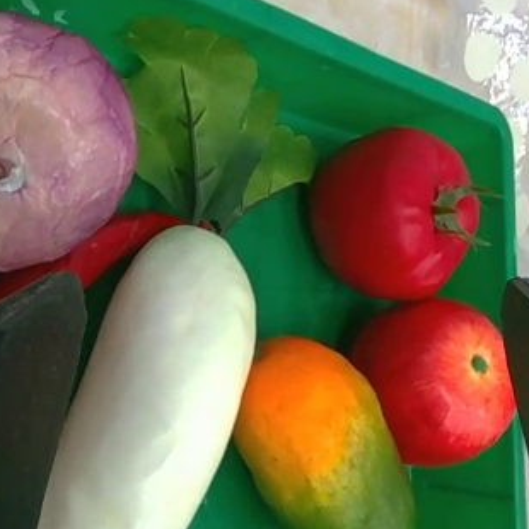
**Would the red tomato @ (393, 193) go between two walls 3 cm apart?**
no

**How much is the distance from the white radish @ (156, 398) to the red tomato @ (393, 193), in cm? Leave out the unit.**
13.6

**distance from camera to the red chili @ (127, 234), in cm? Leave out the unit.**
25.8

